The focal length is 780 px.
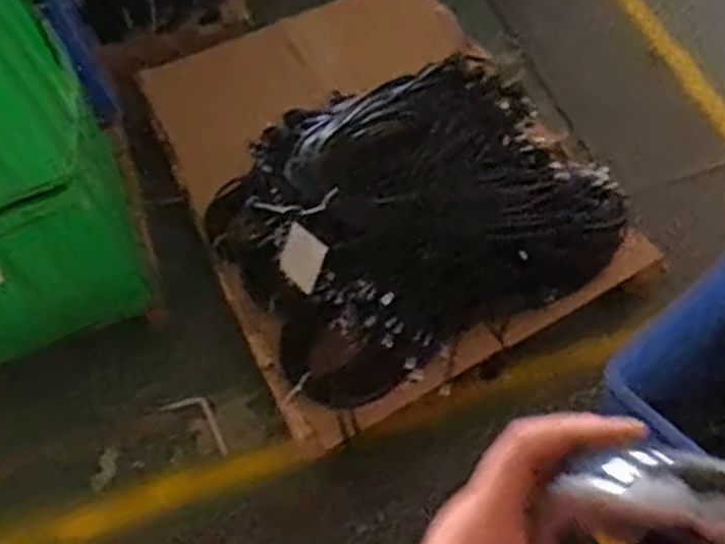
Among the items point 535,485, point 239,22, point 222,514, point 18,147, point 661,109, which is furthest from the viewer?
point 239,22

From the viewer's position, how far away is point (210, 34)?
6.936 feet

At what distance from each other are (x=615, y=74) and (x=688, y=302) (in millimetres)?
878

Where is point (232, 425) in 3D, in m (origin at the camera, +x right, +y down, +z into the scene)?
(-0.257, 0.307, 1.575)

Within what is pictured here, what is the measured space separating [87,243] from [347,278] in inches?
18.22

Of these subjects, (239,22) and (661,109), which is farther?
(239,22)

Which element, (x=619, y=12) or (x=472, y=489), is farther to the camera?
(x=619, y=12)

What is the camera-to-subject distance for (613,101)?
6.653 feet

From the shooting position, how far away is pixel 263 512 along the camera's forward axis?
148.3 cm

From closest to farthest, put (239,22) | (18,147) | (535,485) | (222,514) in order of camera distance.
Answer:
1. (535,485)
2. (18,147)
3. (222,514)
4. (239,22)

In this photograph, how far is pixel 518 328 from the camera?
4.885 ft

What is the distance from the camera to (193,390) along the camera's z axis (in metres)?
1.580

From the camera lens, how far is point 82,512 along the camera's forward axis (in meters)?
1.478

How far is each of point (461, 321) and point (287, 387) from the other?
0.348 meters

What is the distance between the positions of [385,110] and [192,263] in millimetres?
469

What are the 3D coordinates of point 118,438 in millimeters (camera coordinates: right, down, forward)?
(-475, 328, 1566)

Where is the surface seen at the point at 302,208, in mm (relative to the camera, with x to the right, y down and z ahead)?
(-106, -115, 1441)

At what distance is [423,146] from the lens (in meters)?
1.443

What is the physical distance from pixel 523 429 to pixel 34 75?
1.061 metres

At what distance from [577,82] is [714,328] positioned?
3.152ft

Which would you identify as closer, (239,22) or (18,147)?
(18,147)

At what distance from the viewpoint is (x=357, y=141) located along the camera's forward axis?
1.472 metres

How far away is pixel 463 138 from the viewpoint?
4.711ft
